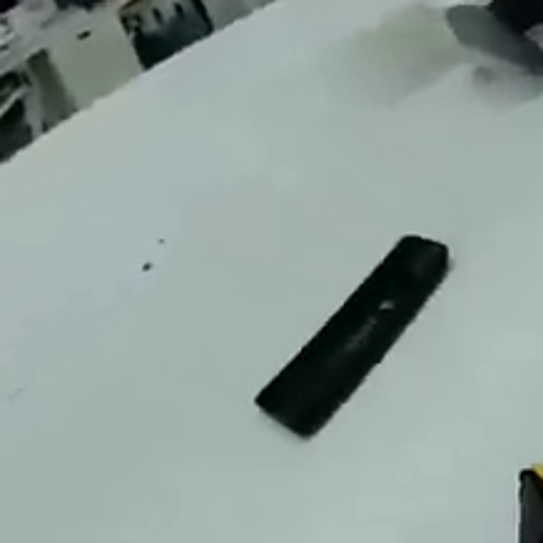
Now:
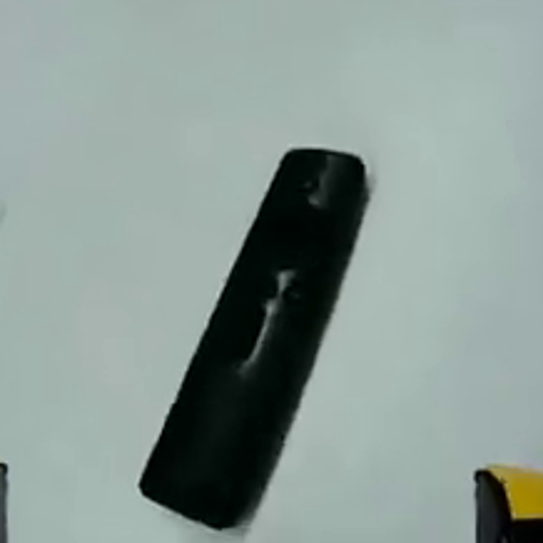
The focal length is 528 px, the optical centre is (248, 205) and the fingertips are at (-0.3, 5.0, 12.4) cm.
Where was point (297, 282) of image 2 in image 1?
[391, 311]
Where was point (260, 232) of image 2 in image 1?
[376, 278]
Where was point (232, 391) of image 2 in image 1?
[330, 361]
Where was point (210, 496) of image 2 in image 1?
[296, 414]
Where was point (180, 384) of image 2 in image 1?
[299, 352]
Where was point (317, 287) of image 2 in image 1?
[398, 319]
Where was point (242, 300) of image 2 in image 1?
[354, 313]
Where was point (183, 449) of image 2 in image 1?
[289, 385]
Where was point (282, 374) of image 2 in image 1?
[358, 363]
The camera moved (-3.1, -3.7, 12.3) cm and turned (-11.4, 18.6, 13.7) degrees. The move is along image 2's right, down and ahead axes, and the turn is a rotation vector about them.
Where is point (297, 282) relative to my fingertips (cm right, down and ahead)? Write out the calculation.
Same point in image 1: (391, 311)
Lens distortion: small
With the camera's turn undone = (391, 311) rotated by (11.4, -18.6, -13.7) degrees = (224, 188)
Shift in y = 188 - 282 = -94 px
Pixels from centre = 188 - 205 = -17 px
Depth = (focal length · move down - pixels from centre · move ahead) / shift = (528 · (-3.7) - (-17) · 12.3) / (-94) = (-1953.6 - (-209.1)) / (-94) = -1744.5 / (-94) = 18.6 cm
Right of the camera = (x - centre x) · depth / focal length = (297 - 248) · 18.6 / 528 = 1.7 cm
Down from the camera = (y - centre y) · depth / focal length = (282 - 205) · 18.6 / 528 = 2.7 cm
Offset = (right, down, depth) - fingertips = (1.7, 2.7, 18.6) - (-0.3, 5.0, 12.4) = (2.0, -2.3, 6.2) cm
Between the fingers? no
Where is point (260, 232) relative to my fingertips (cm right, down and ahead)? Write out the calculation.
Same point in image 1: (376, 278)
Lens distortion: small
With the camera's turn undone = (376, 278) rotated by (11.4, -18.6, -13.7) degrees = (204, 161)
Shift in y = 161 - 232 = -71 px
Pixels from centre = 161 - 205 = -44 px
Depth = (focal length · move down - pixels from centre · move ahead) / shift = (528 · (-3.7) - (-44) · 12.3) / (-71) = (-1953.6 - (-541.2)) / (-71) = -1412.4 / (-71) = 19.9 cm
Right of the camera = (x - centre x) · depth / focal length = (260 - 248) · 19.9 / 528 = 0.5 cm
Down from the camera = (y - centre y) · depth / focal length = (232 - 205) · 19.9 / 528 = 1.0 cm
Offset = (right, down, depth) - fingertips = (0.5, 1.0, 19.9) - (-0.3, 5.0, 12.4) = (0.8, -4.0, 7.5) cm
Between the fingers? no
